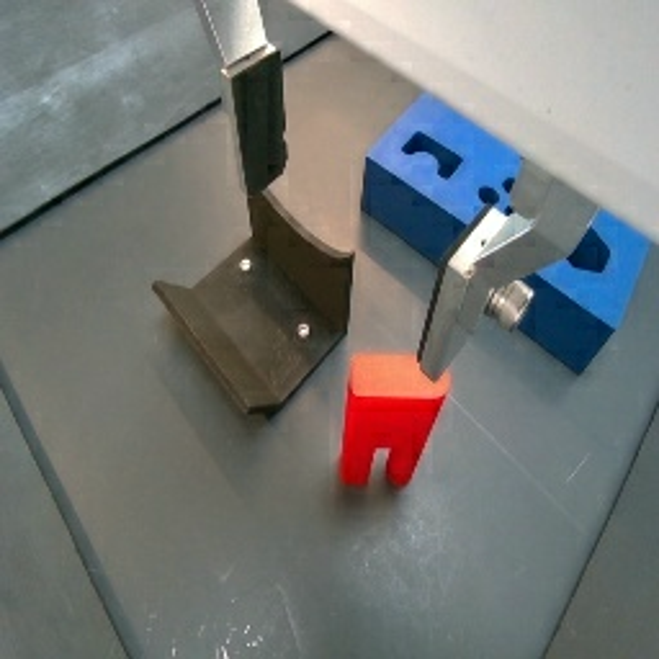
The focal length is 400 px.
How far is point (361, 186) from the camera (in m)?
0.428
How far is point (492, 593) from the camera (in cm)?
25.9
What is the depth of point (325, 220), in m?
0.405
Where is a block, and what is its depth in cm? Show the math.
Position in the image: (392, 405)
Endpoints: (347, 417), (431, 425)
Apparent size = √((431 − 347)² + (425 − 417)²) = 84 px
Real size ≈ 4.8 cm
Distance = focal length × real size / apparent size = 400 × 4.8 / 84 = 22.9 cm
